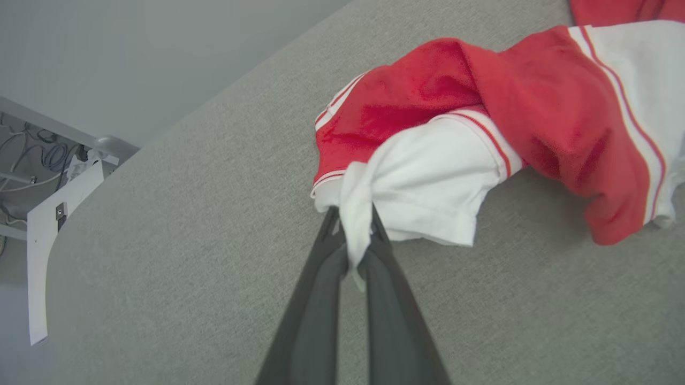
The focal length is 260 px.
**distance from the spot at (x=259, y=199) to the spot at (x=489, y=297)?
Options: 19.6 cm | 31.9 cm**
19.6 cm

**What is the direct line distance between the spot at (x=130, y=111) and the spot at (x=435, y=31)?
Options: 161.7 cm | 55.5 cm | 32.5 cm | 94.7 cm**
55.5 cm

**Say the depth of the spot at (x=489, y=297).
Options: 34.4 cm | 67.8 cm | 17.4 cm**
17.4 cm

